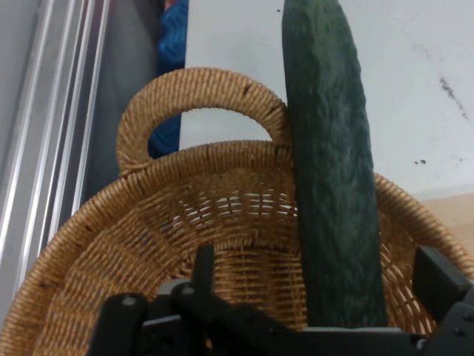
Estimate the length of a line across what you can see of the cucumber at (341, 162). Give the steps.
Actual size ≈ 3.6 cm
Edge pixels: (294, 167), (372, 160)
Size in pixels = √((372 - 294)² + (167 - 160)²) = 78 px
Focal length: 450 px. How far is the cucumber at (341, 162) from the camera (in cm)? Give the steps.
Depth = focal length × actual size / size in pixels = 450 × 3.6 / 78 = 20.8 cm
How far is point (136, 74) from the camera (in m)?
0.744
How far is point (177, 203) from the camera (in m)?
0.296
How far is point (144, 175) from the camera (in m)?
0.268
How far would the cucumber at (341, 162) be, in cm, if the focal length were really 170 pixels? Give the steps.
Depth = focal length × actual size / size in pixels = 170 × 3.6 / 78 = 7.8 cm
